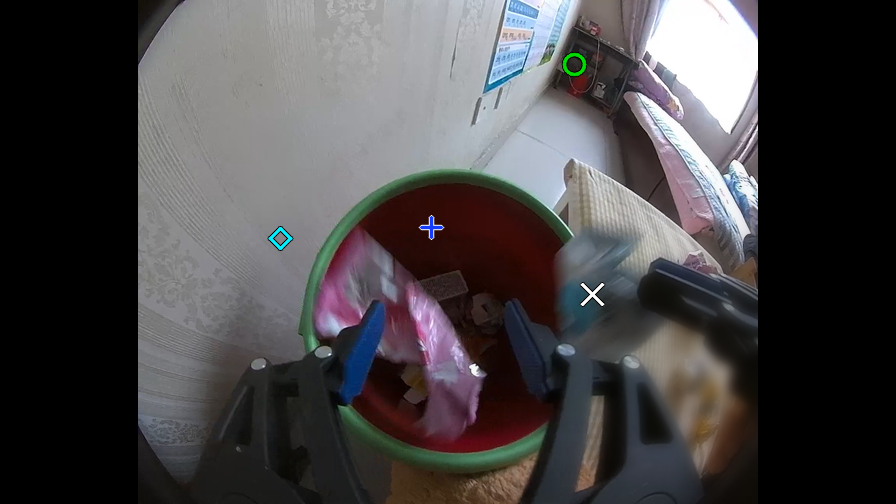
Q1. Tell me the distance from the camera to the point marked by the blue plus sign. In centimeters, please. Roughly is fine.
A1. 27 cm

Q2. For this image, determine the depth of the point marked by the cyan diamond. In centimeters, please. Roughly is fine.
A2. 22 cm

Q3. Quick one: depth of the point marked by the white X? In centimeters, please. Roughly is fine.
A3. 11 cm

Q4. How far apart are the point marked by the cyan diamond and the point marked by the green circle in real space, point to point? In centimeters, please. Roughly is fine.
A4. 268 cm

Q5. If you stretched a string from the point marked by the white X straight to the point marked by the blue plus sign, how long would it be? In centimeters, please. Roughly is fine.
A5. 19 cm

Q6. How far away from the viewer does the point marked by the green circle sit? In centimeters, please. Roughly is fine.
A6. 160 cm

